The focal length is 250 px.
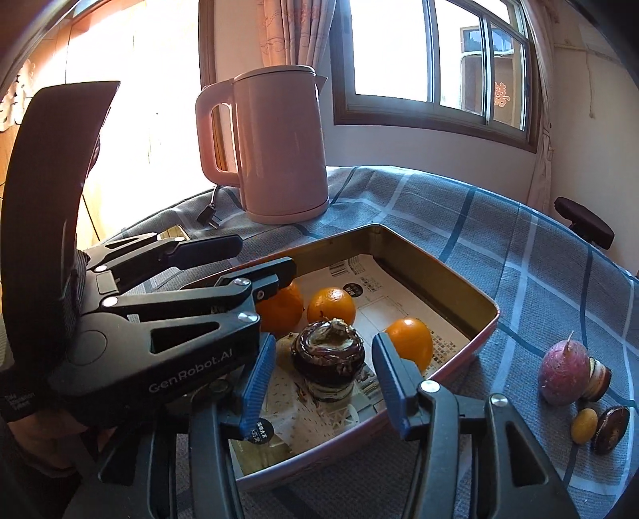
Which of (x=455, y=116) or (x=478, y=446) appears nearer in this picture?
(x=478, y=446)

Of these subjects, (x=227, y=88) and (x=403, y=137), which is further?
(x=403, y=137)

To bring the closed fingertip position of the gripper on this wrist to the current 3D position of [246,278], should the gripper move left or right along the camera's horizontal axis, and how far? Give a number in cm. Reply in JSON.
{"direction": "left", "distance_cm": 3.9}

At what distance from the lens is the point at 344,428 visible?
0.420ft

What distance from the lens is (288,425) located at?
0.429 feet

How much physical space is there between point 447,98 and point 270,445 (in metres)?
1.678

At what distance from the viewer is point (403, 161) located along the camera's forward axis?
112.0 cm

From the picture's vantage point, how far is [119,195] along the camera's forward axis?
115.3 centimetres

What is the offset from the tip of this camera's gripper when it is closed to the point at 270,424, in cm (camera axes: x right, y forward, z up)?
(-3.3, 0.2, -5.7)

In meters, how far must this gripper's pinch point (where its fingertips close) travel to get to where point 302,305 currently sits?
0.065

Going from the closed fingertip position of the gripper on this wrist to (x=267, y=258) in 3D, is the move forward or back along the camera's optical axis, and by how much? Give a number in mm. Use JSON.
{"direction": "forward", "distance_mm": 66}

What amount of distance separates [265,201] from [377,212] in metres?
0.161

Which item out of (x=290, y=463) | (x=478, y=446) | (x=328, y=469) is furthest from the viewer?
(x=328, y=469)

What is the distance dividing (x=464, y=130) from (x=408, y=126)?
43.5cm

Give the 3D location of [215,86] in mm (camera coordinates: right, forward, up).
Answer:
(-147, 239, 260)

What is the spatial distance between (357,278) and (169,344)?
19.1cm

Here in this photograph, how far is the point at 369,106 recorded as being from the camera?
3.138 ft

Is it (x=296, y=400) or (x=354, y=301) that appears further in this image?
(x=354, y=301)

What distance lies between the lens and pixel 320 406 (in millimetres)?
141

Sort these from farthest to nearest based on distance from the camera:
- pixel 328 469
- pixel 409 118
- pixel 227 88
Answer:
pixel 409 118 → pixel 227 88 → pixel 328 469

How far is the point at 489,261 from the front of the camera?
243 mm

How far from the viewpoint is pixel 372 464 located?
109 mm

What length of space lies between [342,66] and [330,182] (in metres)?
0.811

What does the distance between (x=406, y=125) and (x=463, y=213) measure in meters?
1.003

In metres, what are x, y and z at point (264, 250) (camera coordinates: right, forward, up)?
(-0.068, 0.287, 0.029)

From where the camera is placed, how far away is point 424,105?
3.299 feet

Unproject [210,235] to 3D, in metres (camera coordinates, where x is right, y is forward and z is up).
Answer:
(-0.162, 0.326, 0.057)
